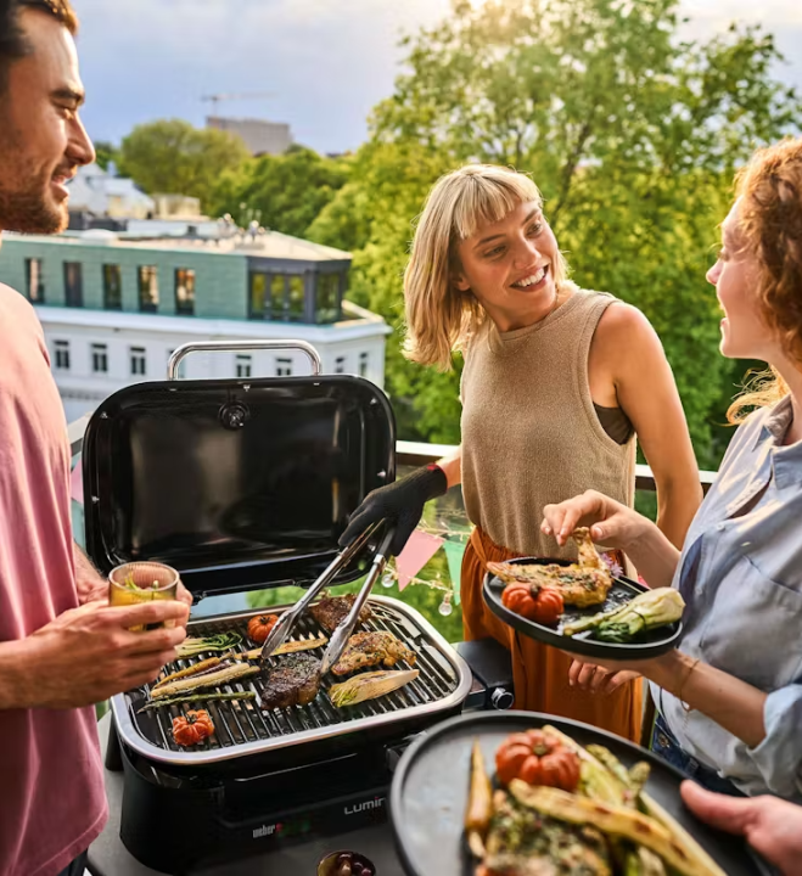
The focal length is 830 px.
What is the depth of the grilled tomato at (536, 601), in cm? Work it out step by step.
Opposite edges: (502, 592), (563, 612)
Physical size ≈ 10.3 cm
Apparent size = sqrt((563 - 502)^2 + (612 - 592)^2) = 64 px
Distance from the camera = focal length * physical size / apparent size = 830 * 10.3 / 64 = 133.6 cm
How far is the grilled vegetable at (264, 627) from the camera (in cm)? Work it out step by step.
Opposite edges: (274, 613), (255, 643)
Physical size ≈ 8.0 cm
Apparent size = sqrt((274 - 255)^2 + (643 - 613)^2) = 36 px
Distance from the camera = focal length * physical size / apparent size = 830 * 8.0 / 36 = 184.4 cm
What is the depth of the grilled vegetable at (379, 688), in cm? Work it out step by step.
Opposite edges: (329, 697), (419, 670)
Physical size ≈ 18.9 cm
Apparent size = sqrt((419 - 329)^2 + (697 - 670)^2) = 94 px
Distance from the camera = focal length * physical size / apparent size = 830 * 18.9 / 94 = 166.9 cm
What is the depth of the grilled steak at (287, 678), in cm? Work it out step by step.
Opposite edges: (263, 684), (320, 684)
Physical size ≈ 11.3 cm
Apparent size = 320 - 263 = 57 px
Distance from the camera = focal length * physical size / apparent size = 830 * 11.3 / 57 = 164.5 cm
